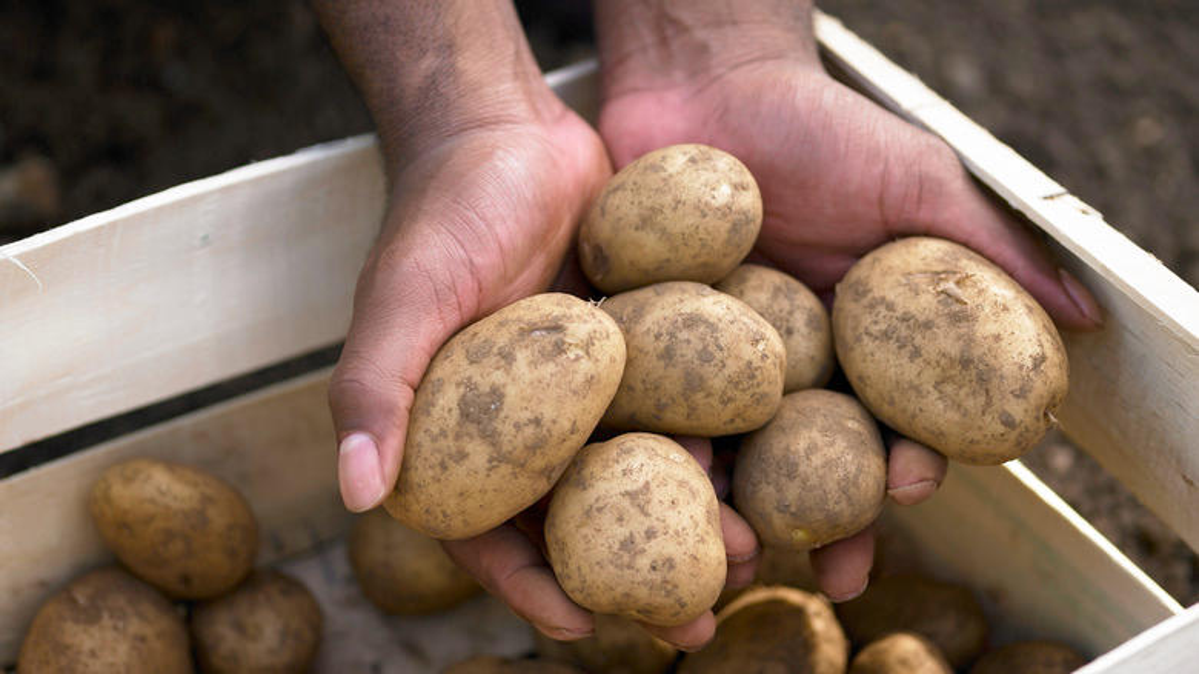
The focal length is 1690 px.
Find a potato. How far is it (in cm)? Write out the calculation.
Pixel: (504, 413)
Edge pixels: (412, 527), (594, 308)
Size in pixels = √((594 - 412)² + (527 - 308)²) = 285 px
True size ≈ 8.0 cm
Depth = focal length × true size / size in pixels = 1690 × 8.0 / 285 = 47.4 cm
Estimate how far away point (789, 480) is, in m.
0.502
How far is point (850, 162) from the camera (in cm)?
57.4
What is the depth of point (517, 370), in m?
0.474
